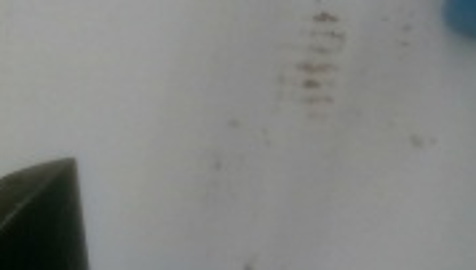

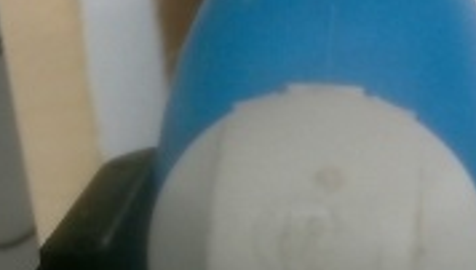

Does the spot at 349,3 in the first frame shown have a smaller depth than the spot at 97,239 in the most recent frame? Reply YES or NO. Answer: NO.
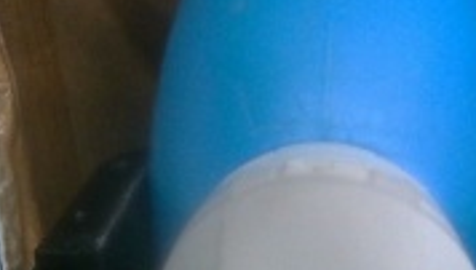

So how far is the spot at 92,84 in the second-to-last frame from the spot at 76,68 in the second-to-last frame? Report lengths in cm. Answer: ~3.1 cm.
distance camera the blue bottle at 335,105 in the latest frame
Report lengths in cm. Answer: ~7.2 cm.
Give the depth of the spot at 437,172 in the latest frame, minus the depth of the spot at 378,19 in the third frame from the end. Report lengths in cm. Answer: -31.4 cm.
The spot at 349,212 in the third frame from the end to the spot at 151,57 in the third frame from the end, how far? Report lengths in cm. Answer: ~17.9 cm.
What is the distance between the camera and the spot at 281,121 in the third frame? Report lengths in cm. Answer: ~7.3 cm.
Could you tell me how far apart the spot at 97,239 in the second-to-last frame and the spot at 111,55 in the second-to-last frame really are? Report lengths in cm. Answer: ~41.8 cm.
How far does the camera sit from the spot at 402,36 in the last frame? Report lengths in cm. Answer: ~7.6 cm.
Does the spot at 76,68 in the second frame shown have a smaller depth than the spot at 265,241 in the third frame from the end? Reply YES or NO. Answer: NO.
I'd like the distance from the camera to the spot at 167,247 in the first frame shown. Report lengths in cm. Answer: ~41.7 cm.
